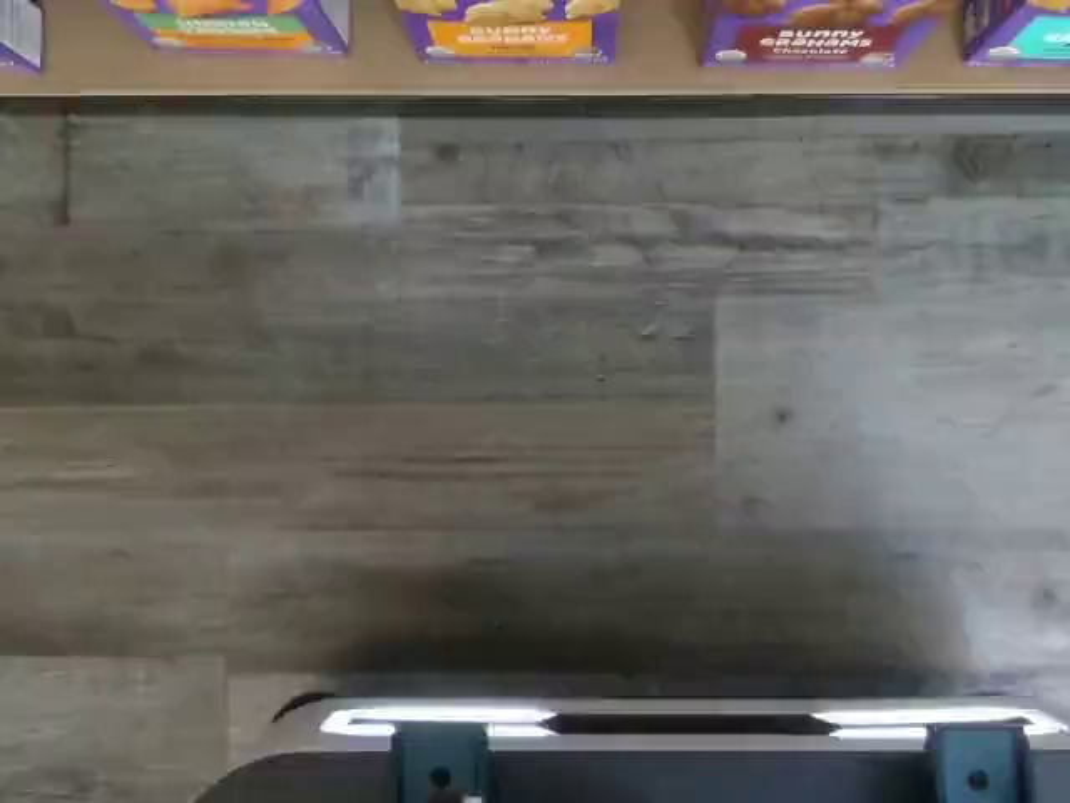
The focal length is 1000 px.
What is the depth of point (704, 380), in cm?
79.2
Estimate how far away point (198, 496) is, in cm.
80.4
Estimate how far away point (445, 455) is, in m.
0.798
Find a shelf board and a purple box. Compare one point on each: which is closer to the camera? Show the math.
Shelf board: at (97, 59), depth ≈ 73.2 cm
Purple box: at (447, 29), depth ≈ 65.2 cm
Compare the depths: 65.2 < 73.2
Answer: purple box
